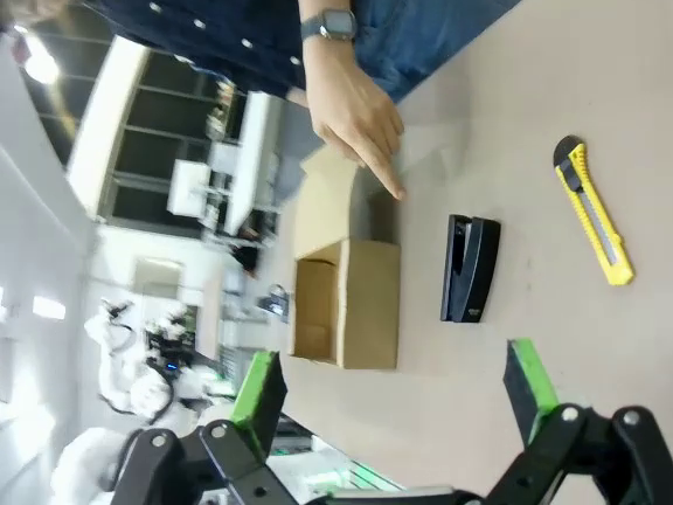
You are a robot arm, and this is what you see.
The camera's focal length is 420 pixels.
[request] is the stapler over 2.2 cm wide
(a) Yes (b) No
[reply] a
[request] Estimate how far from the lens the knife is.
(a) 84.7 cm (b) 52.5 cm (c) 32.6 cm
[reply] c
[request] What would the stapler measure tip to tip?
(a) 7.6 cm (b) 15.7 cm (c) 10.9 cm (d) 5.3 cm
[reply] c
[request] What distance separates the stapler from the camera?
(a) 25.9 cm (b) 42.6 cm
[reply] b
